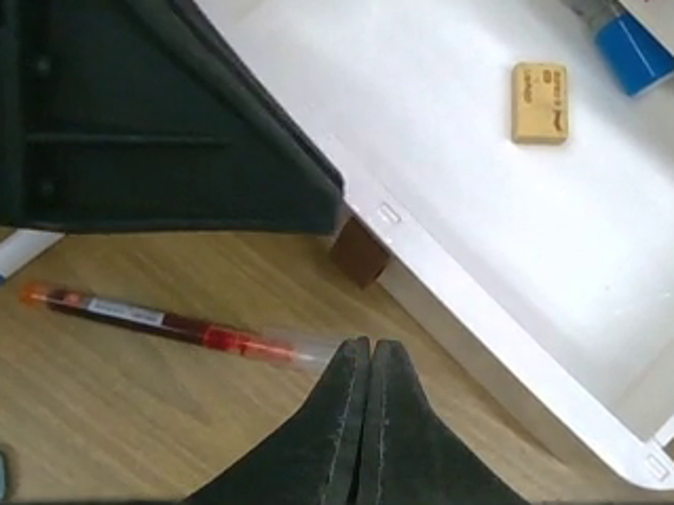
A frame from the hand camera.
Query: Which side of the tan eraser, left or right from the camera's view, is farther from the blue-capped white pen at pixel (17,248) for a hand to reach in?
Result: Right
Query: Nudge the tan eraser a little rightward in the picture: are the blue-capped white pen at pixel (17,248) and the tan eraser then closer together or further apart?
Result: Further apart
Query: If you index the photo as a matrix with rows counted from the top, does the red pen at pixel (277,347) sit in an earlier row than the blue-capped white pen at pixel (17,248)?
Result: No
